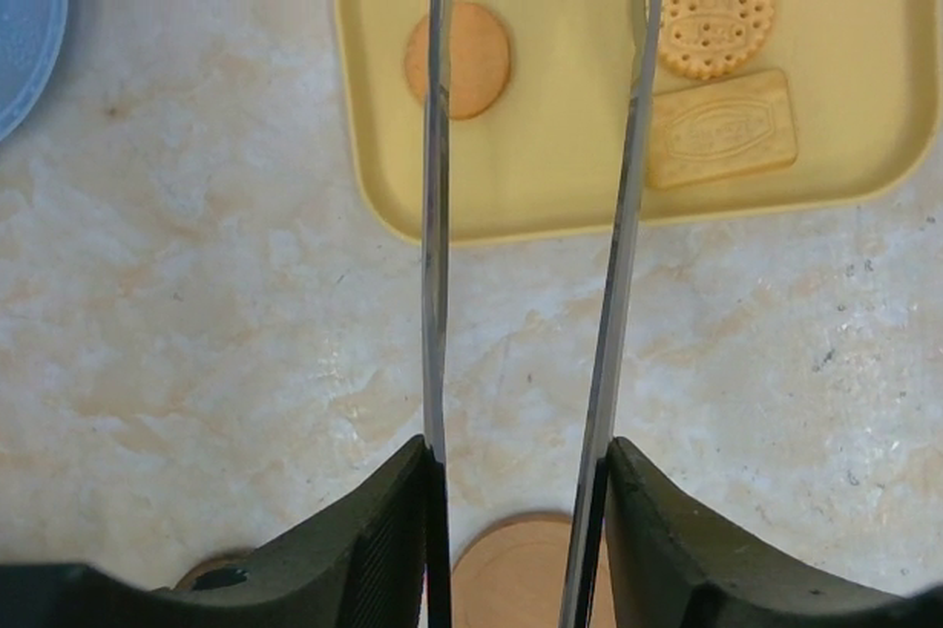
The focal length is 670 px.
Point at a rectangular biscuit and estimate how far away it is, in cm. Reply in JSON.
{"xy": [721, 129], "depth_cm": 24.9}
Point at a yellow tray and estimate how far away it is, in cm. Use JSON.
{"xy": [548, 184], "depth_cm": 26.8}
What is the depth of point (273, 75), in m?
0.27
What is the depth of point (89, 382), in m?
0.30
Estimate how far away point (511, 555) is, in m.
0.29
